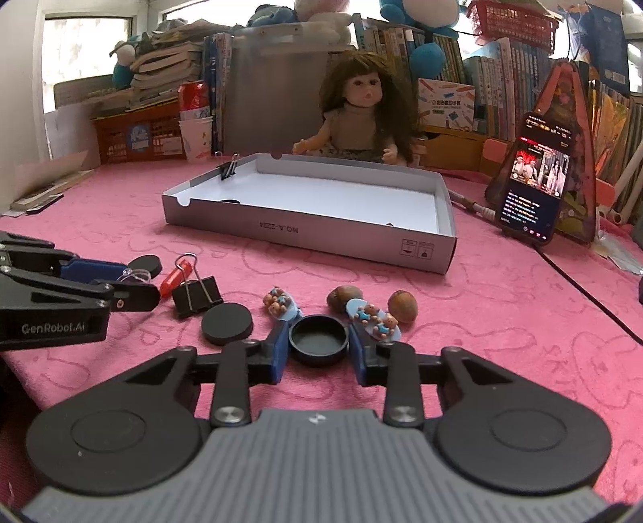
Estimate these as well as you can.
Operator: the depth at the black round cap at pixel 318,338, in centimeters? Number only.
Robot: 15.5
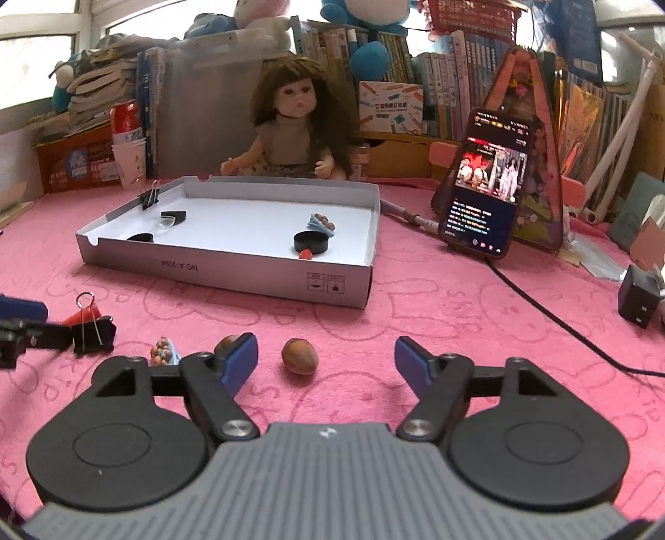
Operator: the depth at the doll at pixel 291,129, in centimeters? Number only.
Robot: 46.2
